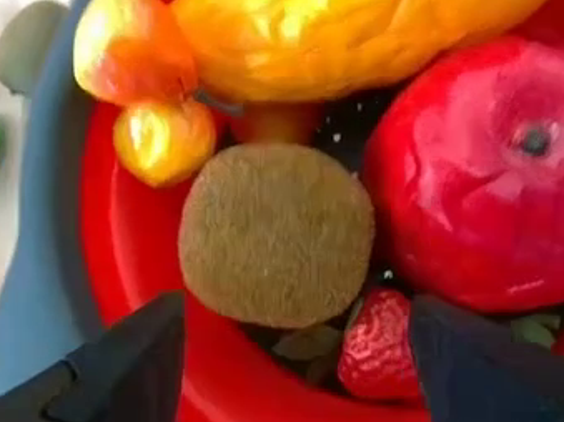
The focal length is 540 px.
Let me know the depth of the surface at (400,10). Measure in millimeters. 140 millimeters
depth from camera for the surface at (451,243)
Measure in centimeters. 14 centimeters
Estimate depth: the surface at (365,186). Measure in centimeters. 16 centimeters
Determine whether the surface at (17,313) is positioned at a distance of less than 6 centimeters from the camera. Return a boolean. false
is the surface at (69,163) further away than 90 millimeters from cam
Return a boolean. true
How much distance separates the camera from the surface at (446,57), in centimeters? 15 centimeters
